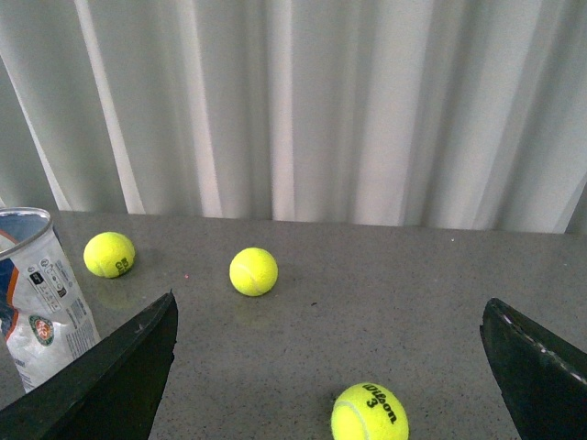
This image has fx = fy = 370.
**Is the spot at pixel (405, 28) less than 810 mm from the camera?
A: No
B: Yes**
B

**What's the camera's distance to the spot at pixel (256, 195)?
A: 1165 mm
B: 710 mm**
B

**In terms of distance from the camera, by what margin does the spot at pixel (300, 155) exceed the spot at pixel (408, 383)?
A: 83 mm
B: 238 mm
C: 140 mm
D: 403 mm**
B

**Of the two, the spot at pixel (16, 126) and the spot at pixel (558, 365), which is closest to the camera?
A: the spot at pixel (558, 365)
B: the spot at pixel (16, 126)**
A

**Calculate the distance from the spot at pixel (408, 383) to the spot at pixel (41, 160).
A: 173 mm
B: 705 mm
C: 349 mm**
B

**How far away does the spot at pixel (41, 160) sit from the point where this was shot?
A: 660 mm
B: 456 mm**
A

